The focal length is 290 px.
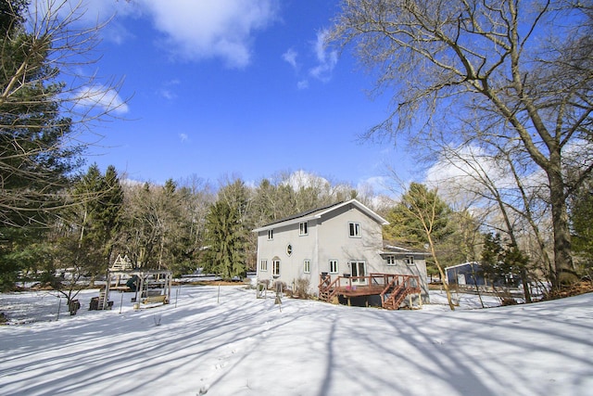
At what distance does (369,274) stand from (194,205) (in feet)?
107

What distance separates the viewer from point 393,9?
8.34 meters

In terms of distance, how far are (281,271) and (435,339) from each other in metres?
18.5

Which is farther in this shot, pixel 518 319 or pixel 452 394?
pixel 518 319

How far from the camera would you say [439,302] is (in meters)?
20.9

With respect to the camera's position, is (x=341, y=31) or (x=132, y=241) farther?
(x=132, y=241)

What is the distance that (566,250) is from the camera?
8.43 metres

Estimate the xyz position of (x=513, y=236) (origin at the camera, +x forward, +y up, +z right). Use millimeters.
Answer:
(12648, -1707, 9531)

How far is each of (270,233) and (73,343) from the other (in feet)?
57.5

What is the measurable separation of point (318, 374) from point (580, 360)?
116 inches

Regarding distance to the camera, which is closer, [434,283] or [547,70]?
[547,70]

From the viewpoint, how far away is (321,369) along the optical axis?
4027 millimetres

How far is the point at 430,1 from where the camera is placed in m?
7.98

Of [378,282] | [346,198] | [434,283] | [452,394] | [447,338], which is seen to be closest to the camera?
[452,394]

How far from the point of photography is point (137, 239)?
94.4ft

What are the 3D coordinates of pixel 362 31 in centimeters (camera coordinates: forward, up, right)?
(880, 506, 202)

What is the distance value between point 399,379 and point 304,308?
10.3 m

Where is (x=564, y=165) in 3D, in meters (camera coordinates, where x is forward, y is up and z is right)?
(8.43, 0.95, 7.84)

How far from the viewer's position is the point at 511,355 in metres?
3.63

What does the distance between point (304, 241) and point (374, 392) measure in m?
17.3

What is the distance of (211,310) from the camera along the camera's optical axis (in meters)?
13.8

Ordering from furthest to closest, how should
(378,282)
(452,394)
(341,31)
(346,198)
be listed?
(346,198) > (378,282) > (341,31) > (452,394)

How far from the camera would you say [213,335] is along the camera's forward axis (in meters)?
7.79
